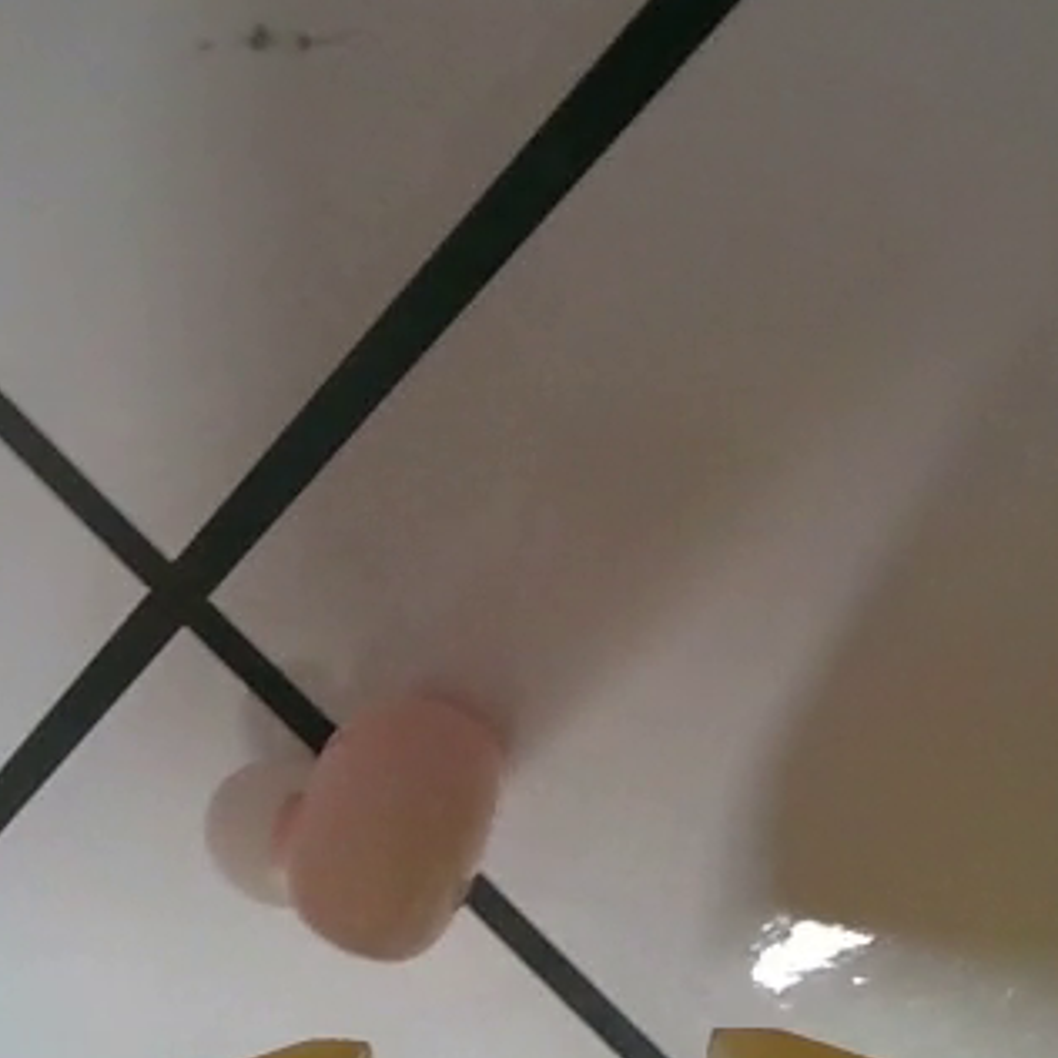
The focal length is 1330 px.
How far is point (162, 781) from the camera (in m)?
0.118
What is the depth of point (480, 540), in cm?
9.5
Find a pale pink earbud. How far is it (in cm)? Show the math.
Pixel: (366, 835)
Edges: (300, 911), (432, 698)
Span in pixels = sqrt((432 - 300)^2 + (911 - 698)^2) = 251 px
Physical span: about 1.9 cm
Distance = focal length * physical span / span in pixels = 1330 * 1.9 / 251 = 10.1 cm
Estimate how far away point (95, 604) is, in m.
0.112
